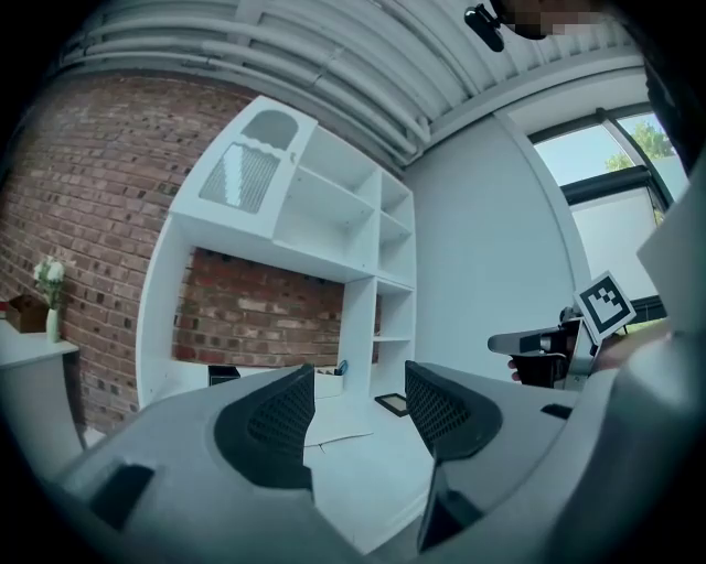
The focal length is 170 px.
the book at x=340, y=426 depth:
37.9 centimetres.
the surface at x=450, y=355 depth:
87.8 centimetres.
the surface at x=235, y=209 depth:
36.7 centimetres.
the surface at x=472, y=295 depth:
85.8 centimetres.
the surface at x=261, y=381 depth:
6.3 centimetres.
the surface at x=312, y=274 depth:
73.9 centimetres.
